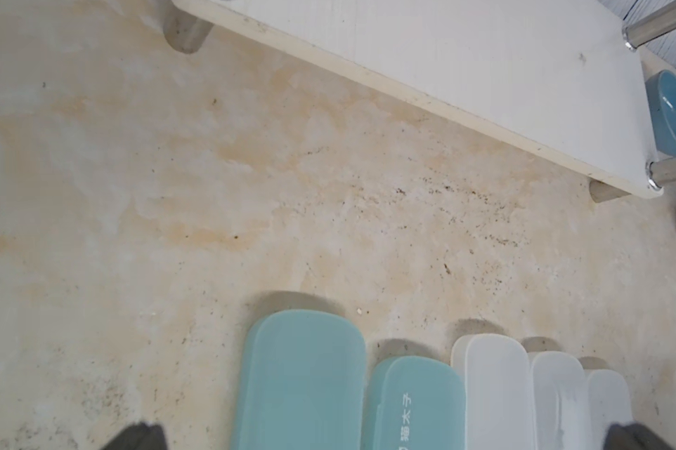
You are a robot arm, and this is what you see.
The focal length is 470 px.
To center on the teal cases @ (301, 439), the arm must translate left.
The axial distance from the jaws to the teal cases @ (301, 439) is 10.5 centimeters.
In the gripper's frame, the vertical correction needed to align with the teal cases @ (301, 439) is 14.9 centimeters down.
